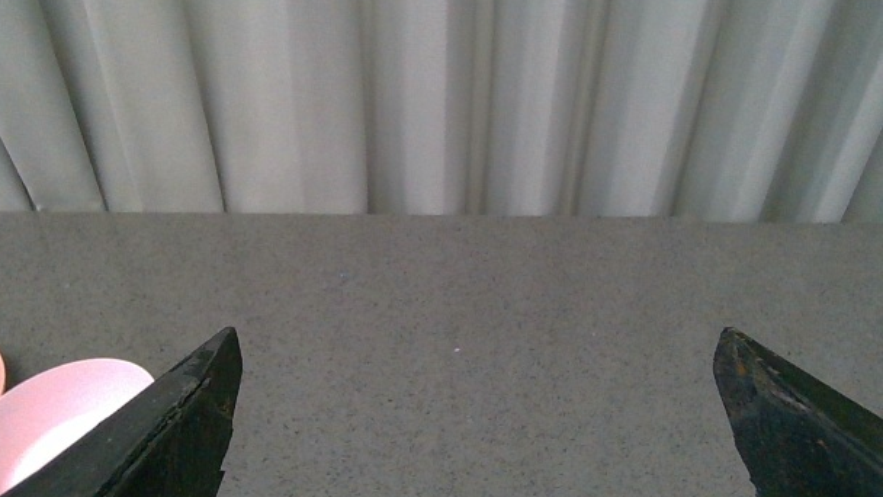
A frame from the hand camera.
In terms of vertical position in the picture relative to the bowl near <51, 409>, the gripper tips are further up.
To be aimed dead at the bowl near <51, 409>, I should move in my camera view down.
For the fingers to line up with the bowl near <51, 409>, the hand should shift 11 inches left.
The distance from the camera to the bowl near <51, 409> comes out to 16 inches.
